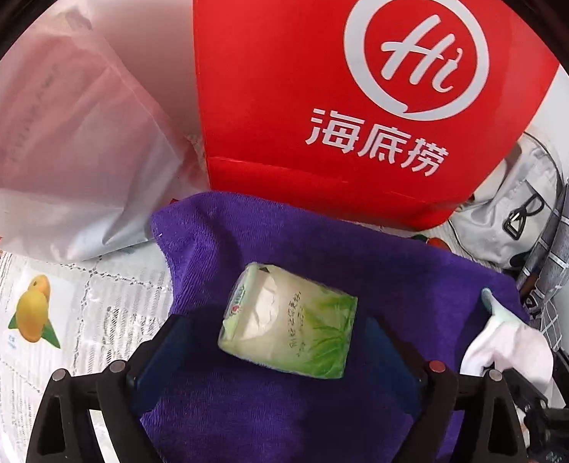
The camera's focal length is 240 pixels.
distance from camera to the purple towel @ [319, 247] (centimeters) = 15.5
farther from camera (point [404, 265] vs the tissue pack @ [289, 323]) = point [404, 265]
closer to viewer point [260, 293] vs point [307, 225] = point [260, 293]
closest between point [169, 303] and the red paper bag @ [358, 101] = red paper bag @ [358, 101]
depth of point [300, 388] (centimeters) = 12.5
